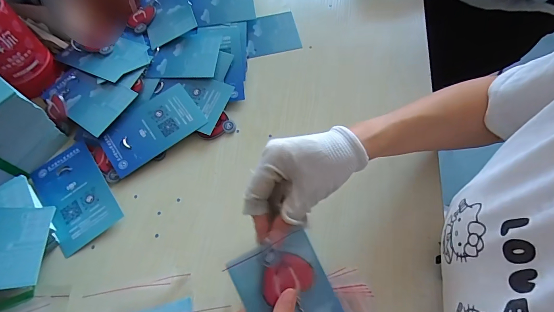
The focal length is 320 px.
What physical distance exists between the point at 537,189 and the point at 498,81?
172mm

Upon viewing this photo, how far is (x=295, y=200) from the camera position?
276mm

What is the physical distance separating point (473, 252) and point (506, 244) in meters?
0.03

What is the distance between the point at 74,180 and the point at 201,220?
0.18 meters

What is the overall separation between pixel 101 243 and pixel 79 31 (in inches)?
14.27

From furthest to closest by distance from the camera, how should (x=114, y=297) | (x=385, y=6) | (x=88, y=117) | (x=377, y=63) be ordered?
(x=385, y=6) > (x=377, y=63) > (x=88, y=117) > (x=114, y=297)

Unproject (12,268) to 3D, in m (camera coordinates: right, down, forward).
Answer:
(-0.258, 0.110, 0.309)

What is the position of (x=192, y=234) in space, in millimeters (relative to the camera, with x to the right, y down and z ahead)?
(-101, 93, 379)

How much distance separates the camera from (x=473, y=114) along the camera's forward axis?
1.155ft

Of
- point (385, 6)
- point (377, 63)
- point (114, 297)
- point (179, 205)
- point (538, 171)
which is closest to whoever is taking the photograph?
point (538, 171)

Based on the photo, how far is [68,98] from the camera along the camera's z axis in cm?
46.2

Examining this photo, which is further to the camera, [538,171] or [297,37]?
[297,37]

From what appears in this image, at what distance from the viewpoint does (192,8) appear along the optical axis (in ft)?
1.73

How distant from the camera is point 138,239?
375mm

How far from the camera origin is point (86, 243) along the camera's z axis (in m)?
0.38

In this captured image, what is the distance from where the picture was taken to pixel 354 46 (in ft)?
1.62

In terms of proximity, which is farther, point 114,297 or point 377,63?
point 377,63

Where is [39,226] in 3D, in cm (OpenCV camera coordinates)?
(-24.7, 7.4, 33.1)

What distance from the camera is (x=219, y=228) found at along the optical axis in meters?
0.38

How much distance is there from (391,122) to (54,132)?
434 millimetres

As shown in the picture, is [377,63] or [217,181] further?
[377,63]

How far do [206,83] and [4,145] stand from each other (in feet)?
0.84

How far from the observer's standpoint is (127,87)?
1.494 feet
